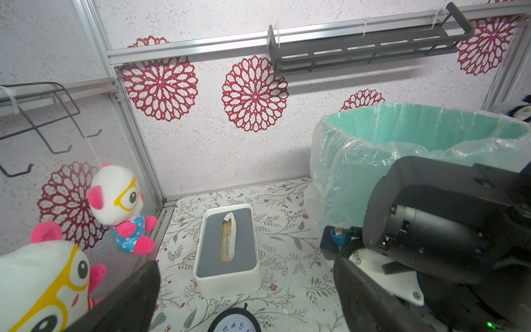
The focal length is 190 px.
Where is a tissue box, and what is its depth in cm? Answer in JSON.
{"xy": [222, 279], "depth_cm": 32.2}
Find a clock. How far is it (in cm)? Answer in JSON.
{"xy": [235, 319], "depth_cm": 29.1}
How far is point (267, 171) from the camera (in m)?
0.673
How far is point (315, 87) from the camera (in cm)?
56.7
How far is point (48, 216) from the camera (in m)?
0.307
